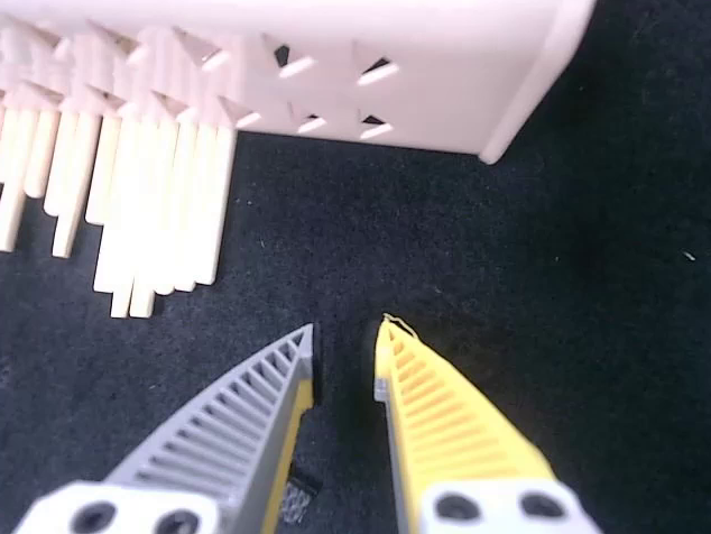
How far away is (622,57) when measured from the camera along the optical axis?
0.15 metres

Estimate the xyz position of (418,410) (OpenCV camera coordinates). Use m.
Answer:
(0.012, 0.028, 0.100)

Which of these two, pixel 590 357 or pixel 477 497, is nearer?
pixel 477 497

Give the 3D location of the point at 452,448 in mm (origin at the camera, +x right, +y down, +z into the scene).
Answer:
(17, 32, 89)

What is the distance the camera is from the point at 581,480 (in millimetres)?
145

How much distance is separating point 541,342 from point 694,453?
5.4cm

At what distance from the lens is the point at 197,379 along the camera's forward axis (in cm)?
14.7

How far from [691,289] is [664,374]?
0.03 meters

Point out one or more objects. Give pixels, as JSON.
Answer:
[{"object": "basket", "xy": [444, 64]}]

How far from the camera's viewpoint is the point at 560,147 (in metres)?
0.15

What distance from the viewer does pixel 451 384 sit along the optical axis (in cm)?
10.5

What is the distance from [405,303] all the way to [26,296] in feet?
0.36

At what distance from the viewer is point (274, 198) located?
14.9cm

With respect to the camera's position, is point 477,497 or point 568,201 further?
point 568,201

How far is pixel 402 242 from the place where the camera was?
14.8 centimetres

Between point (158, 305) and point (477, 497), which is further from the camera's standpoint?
point (158, 305)

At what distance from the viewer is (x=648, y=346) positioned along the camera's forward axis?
0.15 meters
